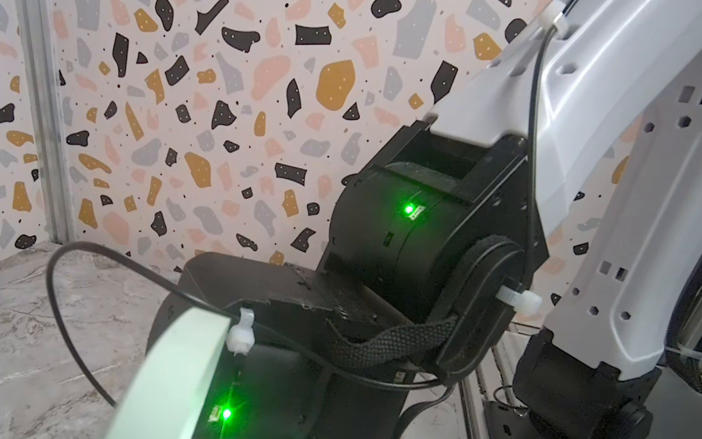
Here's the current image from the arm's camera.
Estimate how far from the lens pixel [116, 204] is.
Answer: 28.8 in.
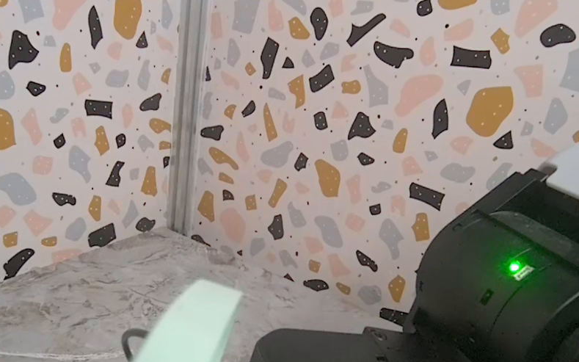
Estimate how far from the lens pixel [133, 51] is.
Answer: 30.3 in.
